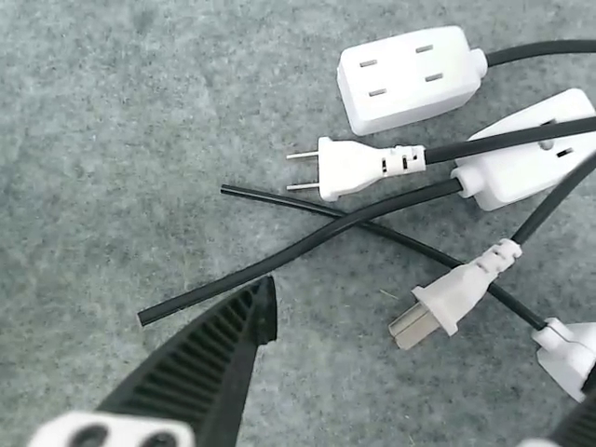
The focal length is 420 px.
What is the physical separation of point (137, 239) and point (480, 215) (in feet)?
0.44

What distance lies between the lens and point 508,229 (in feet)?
0.54

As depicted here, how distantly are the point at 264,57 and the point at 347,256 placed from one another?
0.297 feet

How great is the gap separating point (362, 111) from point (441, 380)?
0.10 meters

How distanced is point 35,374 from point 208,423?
0.12 metres

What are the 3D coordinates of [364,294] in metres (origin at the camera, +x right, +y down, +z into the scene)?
(0.023, 0.027, 0.160)

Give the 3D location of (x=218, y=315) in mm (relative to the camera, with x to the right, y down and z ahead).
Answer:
(-22, 23, 107)

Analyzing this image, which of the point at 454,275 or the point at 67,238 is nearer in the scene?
the point at 454,275

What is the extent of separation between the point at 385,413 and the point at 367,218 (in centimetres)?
7.2

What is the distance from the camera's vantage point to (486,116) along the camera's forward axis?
0.562 feet

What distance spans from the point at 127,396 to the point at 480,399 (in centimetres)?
12.6

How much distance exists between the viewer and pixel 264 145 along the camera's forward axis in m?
0.17

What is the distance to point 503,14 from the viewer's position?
0.580 ft

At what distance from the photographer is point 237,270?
16.3cm

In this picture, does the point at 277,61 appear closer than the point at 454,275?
No

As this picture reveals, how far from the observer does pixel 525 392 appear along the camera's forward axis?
0.15 meters

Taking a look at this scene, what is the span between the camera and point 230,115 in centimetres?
17.4

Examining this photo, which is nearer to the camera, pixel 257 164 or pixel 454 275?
pixel 454 275

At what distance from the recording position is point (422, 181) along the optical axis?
167 mm

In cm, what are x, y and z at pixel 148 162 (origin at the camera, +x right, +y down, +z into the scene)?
(-6.4, -2.5, 17.1)

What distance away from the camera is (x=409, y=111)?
15.4 cm
